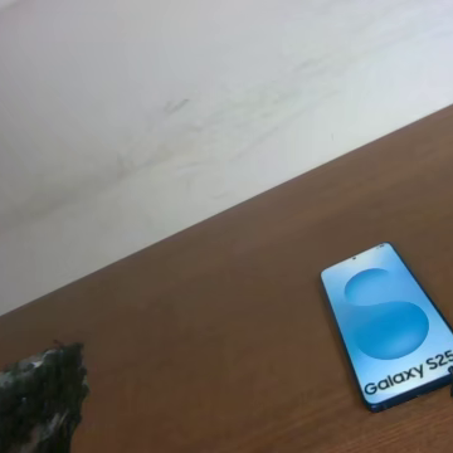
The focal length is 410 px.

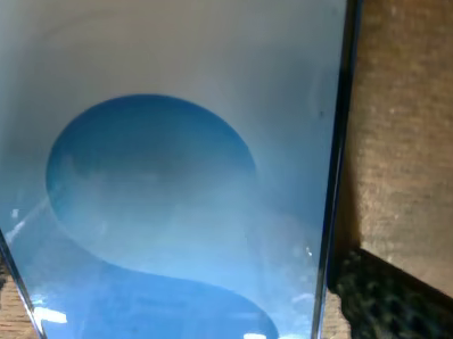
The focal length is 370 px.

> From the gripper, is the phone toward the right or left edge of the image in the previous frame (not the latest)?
Right
